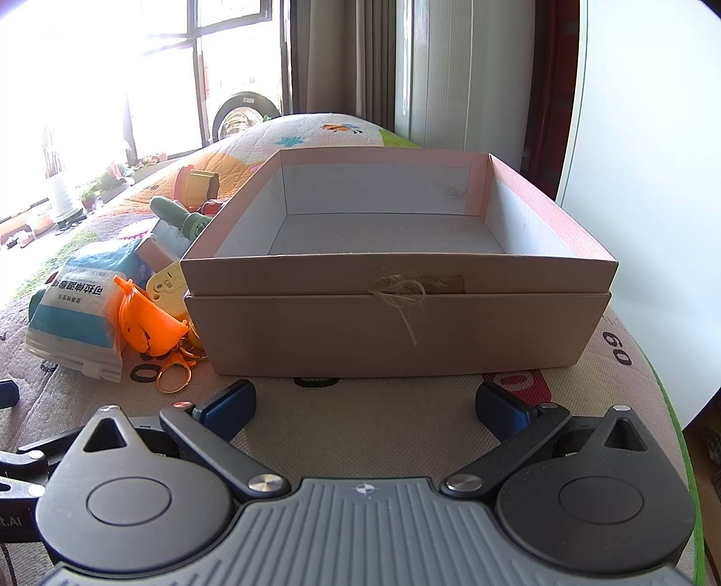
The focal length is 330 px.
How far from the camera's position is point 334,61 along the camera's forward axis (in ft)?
2.528

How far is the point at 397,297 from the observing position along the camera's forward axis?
0.120 metres

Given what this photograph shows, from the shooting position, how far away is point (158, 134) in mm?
2136

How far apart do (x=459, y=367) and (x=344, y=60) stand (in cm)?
95.1

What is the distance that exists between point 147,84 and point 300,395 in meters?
3.021

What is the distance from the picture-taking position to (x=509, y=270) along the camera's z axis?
0.115 m

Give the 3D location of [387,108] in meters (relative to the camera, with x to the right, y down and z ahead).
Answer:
(0.061, -0.537, 0.811)

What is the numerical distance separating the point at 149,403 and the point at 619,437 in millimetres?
200

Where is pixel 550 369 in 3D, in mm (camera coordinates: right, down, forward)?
(102, 35, 165)

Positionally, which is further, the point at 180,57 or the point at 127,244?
the point at 180,57

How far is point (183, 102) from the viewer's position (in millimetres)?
2028

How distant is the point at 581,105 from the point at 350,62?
0.638 metres

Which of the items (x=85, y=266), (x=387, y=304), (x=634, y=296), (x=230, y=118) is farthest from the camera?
(x=230, y=118)

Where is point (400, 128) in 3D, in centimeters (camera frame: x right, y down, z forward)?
(8.7, -44.2, 75.9)

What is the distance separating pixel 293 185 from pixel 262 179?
0.081 meters

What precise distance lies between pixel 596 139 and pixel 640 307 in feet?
0.903

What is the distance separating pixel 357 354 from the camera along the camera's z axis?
0.140m

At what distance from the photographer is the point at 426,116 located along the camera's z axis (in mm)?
659

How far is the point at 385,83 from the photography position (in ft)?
2.528

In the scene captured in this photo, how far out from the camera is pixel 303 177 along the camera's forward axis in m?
0.293

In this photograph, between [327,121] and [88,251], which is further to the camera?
[327,121]

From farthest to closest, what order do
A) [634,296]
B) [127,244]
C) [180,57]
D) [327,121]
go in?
[180,57] → [327,121] → [634,296] → [127,244]

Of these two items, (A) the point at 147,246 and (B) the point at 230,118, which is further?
(B) the point at 230,118
